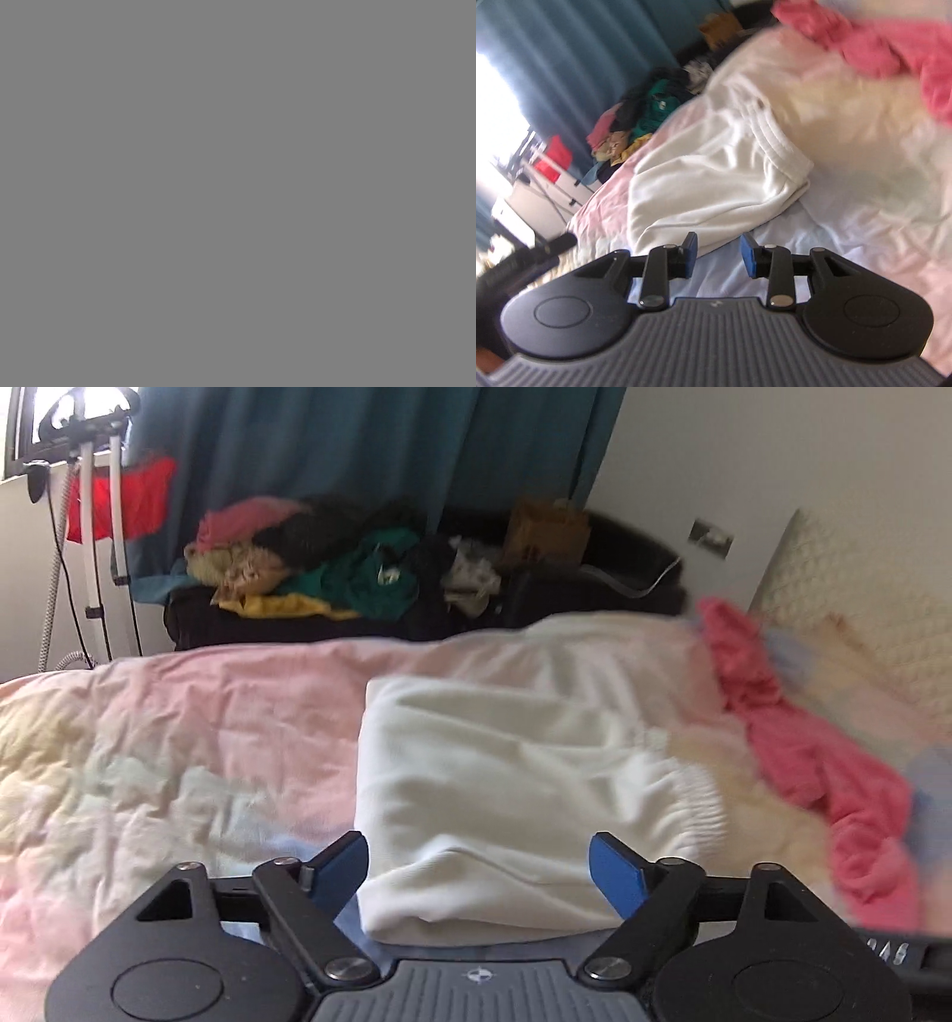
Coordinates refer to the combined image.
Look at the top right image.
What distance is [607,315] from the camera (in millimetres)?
47

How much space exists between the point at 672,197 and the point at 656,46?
146.0 cm

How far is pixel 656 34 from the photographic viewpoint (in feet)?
4.141

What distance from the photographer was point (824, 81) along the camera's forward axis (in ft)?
1.407

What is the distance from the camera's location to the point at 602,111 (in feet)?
4.602

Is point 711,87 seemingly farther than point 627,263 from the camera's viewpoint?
Yes

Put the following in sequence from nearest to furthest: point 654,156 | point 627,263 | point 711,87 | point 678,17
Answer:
point 627,263
point 654,156
point 711,87
point 678,17

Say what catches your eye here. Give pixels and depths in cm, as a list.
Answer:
- bed cover (847,238): 25.6 cm

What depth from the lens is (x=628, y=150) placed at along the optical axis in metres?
1.155

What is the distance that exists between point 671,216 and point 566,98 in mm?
1491

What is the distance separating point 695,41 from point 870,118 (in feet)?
5.130

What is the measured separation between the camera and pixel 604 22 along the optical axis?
1.066 m

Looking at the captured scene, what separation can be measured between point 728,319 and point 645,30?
1737mm

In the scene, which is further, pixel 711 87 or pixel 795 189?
pixel 711 87

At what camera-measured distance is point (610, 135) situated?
126.2cm

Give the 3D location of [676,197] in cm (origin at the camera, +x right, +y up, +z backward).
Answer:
(-7.3, -1.8, -37.6)

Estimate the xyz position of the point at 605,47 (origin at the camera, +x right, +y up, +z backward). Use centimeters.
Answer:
(-79.0, 97.8, -117.8)

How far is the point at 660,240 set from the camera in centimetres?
32.3
